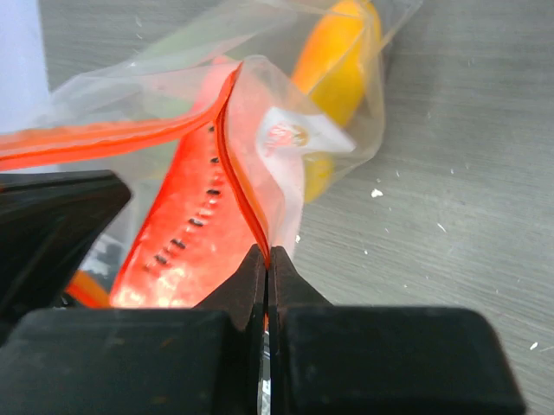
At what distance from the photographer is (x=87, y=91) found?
516 millimetres

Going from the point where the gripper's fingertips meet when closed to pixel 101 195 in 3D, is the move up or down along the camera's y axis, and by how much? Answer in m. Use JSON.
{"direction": "up", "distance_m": 0.025}

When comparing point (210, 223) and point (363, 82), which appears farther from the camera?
point (363, 82)

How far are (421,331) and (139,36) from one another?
1.656ft

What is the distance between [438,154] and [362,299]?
0.551 ft

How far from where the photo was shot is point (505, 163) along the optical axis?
0.264 m

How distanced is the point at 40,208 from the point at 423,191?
28.3 cm

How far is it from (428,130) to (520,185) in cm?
8.1

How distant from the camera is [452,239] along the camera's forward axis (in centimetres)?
29.9

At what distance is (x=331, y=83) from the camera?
0.954 ft

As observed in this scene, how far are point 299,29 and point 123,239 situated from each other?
42.1 cm

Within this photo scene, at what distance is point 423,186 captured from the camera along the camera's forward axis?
301mm

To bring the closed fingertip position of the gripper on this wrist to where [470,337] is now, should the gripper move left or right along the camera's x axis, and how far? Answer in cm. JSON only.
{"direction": "right", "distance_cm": 2.1}

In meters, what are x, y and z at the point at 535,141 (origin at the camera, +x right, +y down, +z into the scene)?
(0.196, -0.052, 0.251)

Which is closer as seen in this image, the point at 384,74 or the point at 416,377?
the point at 416,377

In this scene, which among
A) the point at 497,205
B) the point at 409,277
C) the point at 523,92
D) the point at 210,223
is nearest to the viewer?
the point at 210,223

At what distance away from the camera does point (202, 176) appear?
184 millimetres

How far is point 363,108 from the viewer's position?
0.303 metres

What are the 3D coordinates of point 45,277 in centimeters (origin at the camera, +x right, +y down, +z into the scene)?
(-10.4, 3.0, 15.5)

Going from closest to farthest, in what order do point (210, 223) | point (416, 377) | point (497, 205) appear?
point (416, 377), point (210, 223), point (497, 205)

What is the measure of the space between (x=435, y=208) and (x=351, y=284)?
0.120 meters

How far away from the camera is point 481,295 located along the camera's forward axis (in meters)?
0.298

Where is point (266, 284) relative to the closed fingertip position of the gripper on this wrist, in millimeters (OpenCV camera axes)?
(0, 4, -47)

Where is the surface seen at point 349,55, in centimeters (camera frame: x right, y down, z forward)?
(6.5, -13.1, 28.4)

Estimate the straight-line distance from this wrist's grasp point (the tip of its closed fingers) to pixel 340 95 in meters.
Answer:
0.197

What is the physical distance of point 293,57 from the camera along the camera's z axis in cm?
33.3
